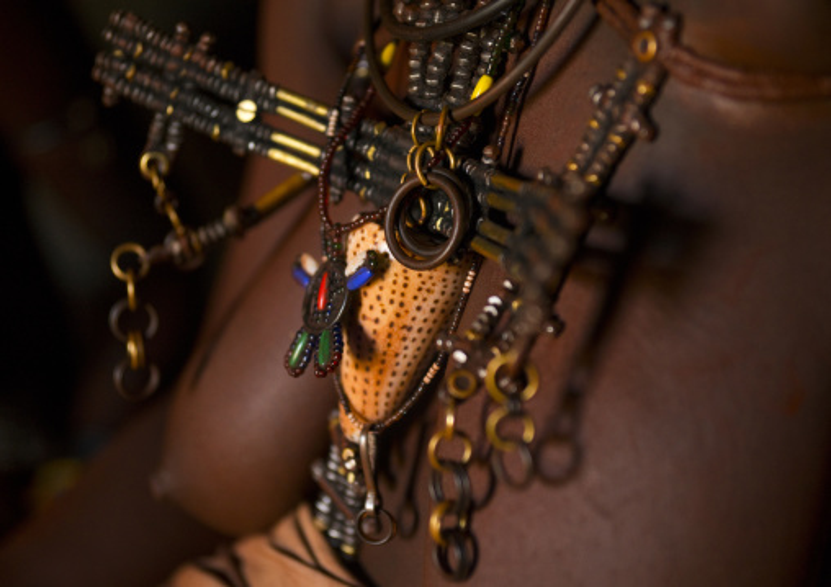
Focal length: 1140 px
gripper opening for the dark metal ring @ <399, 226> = 3.6cm.
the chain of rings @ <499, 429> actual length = 10.5cm.
